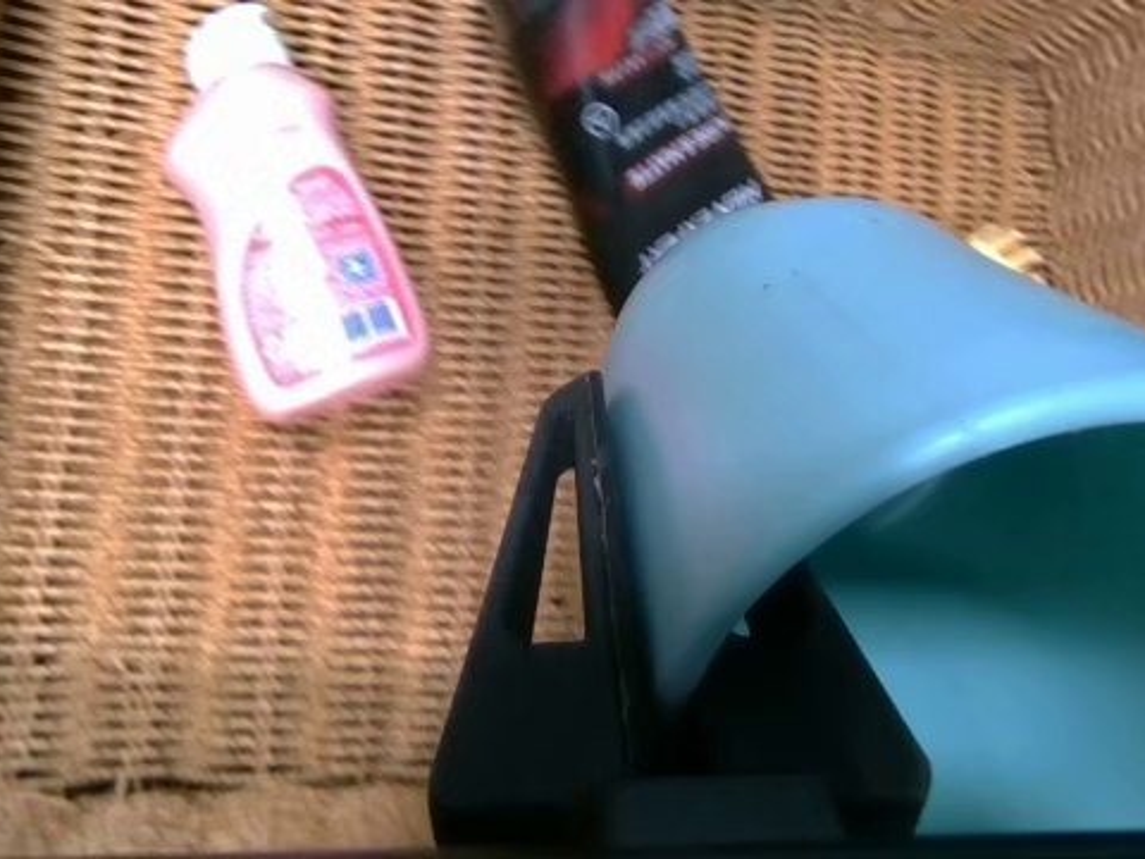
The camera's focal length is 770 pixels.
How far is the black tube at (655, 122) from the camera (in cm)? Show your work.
True size: about 5.6 cm
Edge pixels: (558, 157), (718, 100)
Size in the image = sqrt((718 - 558)^2 + (157 - 100)^2) = 170 px
Distance = focal length * true size / size in the image = 770 * 5.6 / 170 = 25.4 cm
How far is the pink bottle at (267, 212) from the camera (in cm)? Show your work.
True size: about 4.4 cm
Edge pixels: (207, 233), (360, 181)
Size in the image = sqrt((360 - 207)^2 + (233 - 181)^2) = 162 px
Distance = focal length * true size / size in the image = 770 * 4.4 / 162 = 20.9 cm
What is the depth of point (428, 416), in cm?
24.9
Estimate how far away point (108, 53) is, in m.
0.233
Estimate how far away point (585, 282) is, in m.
0.267
